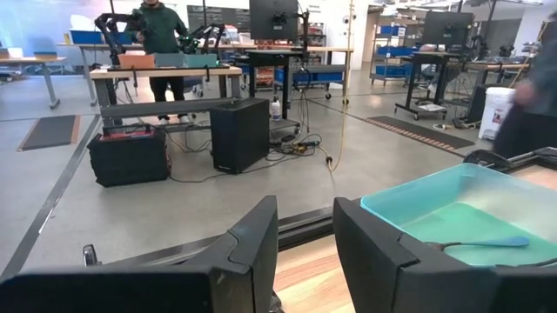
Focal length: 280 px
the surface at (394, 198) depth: 0.37 m.
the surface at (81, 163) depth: 2.61 m.
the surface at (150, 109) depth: 2.21 m.
